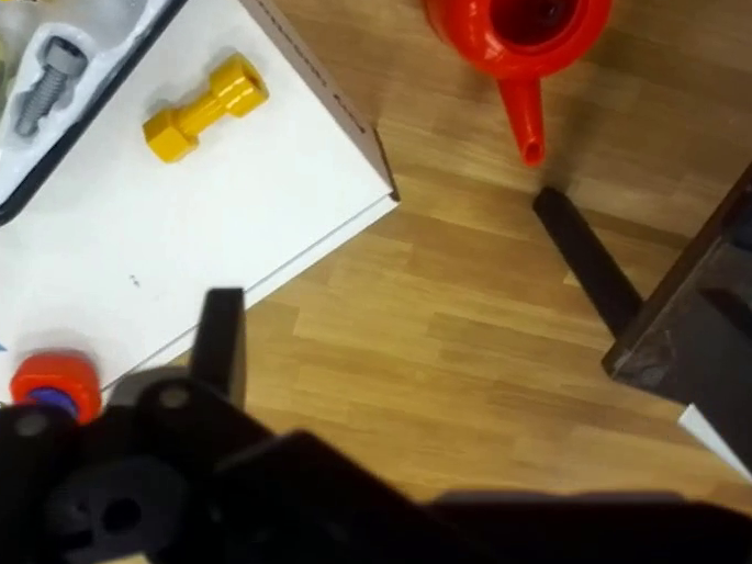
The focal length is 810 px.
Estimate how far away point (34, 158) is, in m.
0.407
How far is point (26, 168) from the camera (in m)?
0.409
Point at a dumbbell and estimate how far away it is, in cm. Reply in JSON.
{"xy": [236, 93], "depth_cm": 42.3}
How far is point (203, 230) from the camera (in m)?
0.492
